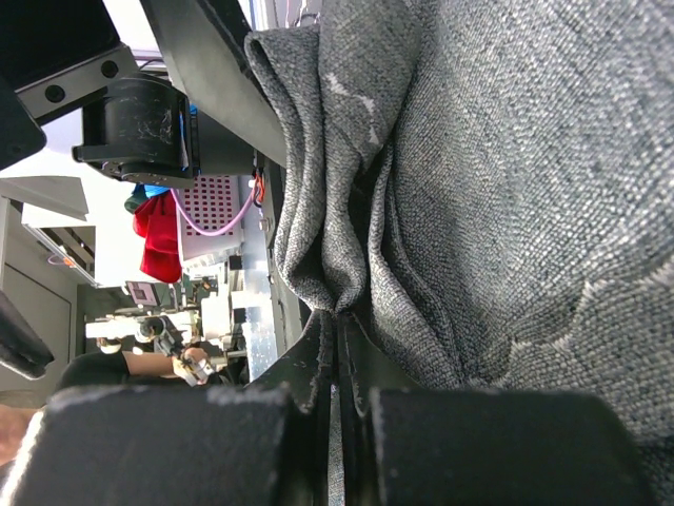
Question: From where this photo was taken, how far away is the surface at (205, 237), in centimetres? Format: JSON
Answer: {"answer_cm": 71.0}

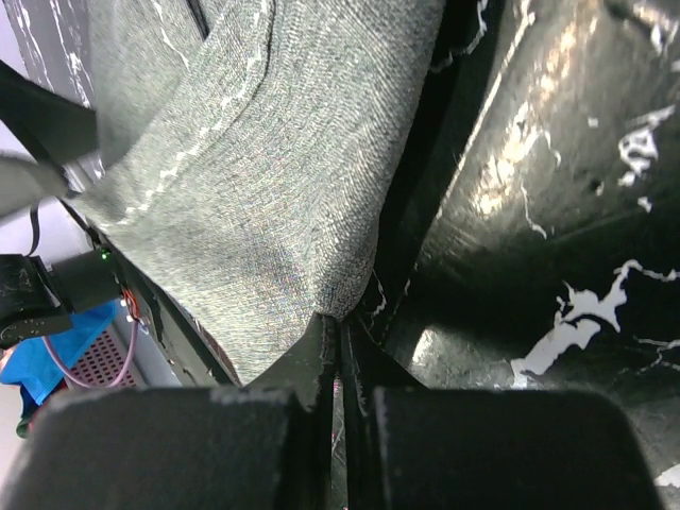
Question: From where this photo was taken, how far away is the surface at (463, 293), in centimetres? Format: JSON
Answer: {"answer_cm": 11.7}

